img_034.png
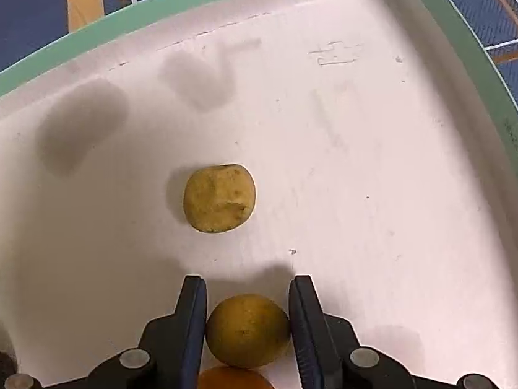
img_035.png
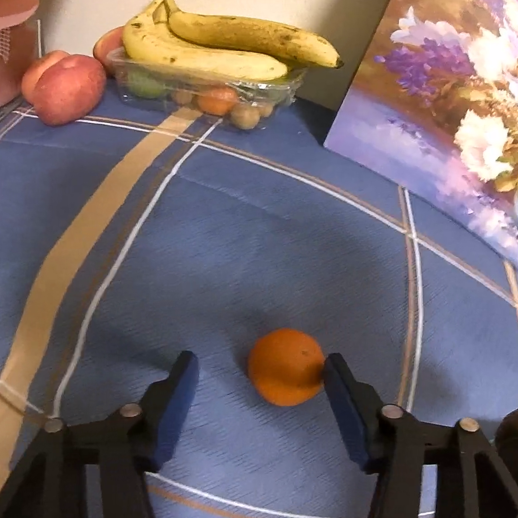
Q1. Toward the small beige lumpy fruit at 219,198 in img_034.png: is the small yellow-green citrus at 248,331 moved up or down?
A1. Up

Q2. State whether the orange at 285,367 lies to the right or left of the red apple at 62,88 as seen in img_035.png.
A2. Right

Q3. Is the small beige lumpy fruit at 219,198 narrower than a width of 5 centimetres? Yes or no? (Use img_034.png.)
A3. Yes

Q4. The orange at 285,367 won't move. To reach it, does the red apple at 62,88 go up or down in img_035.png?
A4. Down

